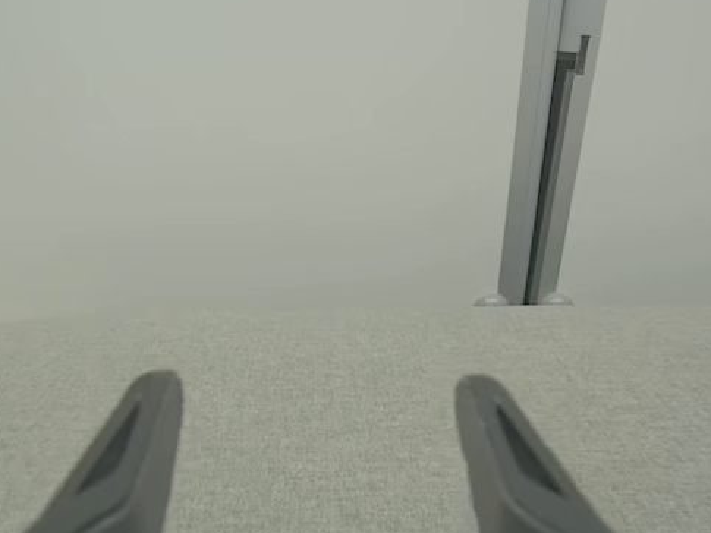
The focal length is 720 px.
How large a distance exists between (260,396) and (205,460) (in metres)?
0.062

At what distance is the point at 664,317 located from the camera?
47.2 centimetres

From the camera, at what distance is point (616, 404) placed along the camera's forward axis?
0.365 m

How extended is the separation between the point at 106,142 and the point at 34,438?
0.464 metres

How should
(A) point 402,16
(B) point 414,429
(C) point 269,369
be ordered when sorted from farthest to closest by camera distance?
(A) point 402,16, (C) point 269,369, (B) point 414,429

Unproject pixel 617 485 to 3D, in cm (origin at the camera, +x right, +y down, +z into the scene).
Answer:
(11.4, 9.5, 30.3)

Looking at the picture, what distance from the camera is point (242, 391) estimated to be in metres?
0.388

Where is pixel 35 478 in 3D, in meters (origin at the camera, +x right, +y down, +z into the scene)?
(-0.147, 0.097, 0.318)

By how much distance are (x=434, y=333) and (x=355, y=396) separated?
0.099 metres

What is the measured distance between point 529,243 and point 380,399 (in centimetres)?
47.2

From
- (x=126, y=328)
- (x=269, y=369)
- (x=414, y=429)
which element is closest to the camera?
(x=414, y=429)

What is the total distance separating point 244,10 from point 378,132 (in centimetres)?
17.2

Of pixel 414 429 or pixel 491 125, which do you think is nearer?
pixel 414 429

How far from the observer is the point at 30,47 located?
0.711 m

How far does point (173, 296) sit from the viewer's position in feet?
2.632

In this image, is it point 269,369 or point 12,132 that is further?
point 12,132

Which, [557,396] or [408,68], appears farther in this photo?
[408,68]

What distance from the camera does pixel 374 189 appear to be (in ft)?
2.526

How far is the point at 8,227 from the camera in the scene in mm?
787

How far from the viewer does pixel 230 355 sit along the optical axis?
17.13 inches

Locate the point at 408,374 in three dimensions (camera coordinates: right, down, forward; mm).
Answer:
(31, 61, 405)

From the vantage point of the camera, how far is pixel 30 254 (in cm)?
80.0

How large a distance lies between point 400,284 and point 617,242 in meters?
0.240
